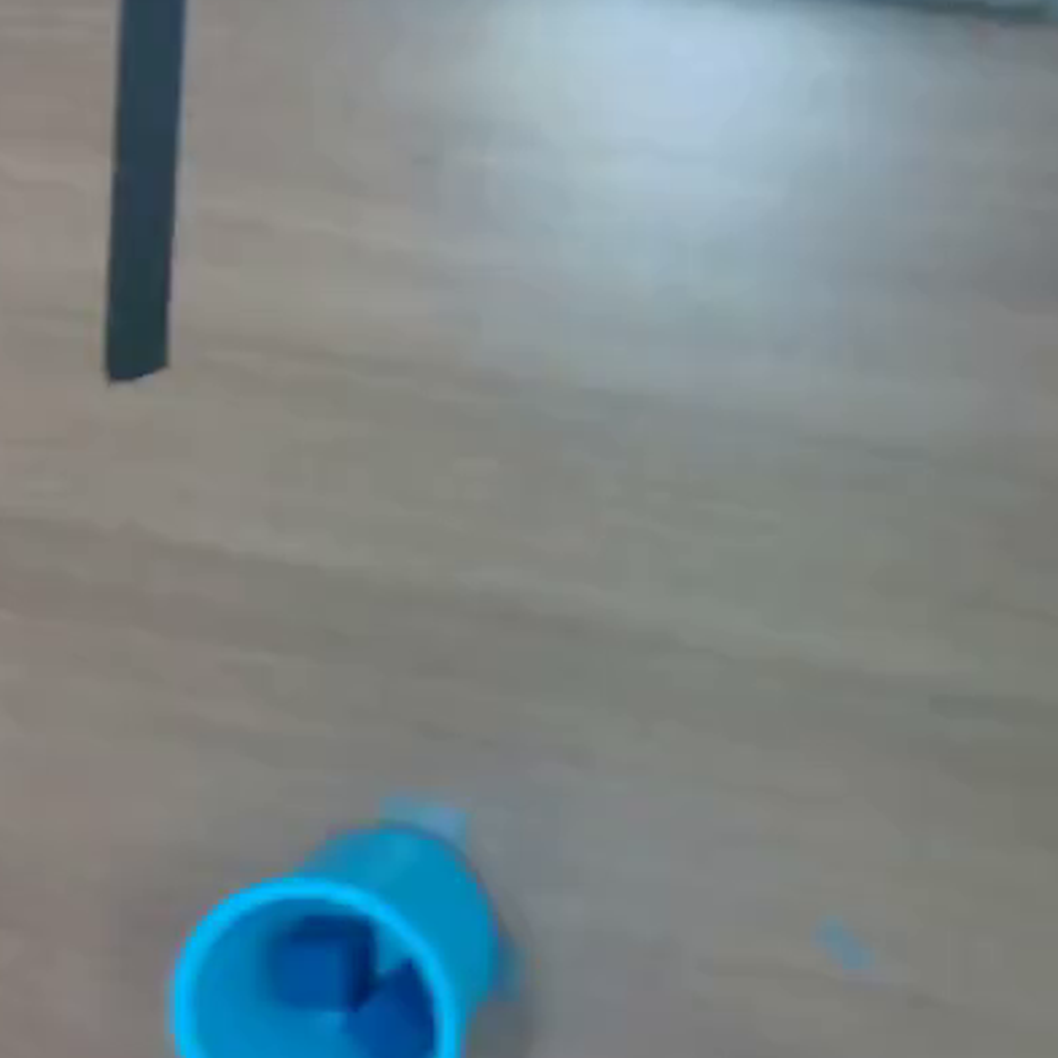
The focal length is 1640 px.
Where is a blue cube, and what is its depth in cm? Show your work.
Position in the image: (321, 959)
Opposite edges: (270, 963), (375, 963)
Span in pixels = 375 - 270 = 105 px
Physical span ≈ 3.7 cm
Depth = focal length × physical span / span in pixels = 1640 × 3.7 / 105 = 57.8 cm
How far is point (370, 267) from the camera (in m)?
0.562
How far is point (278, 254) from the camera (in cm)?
56.6
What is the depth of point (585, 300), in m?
0.552
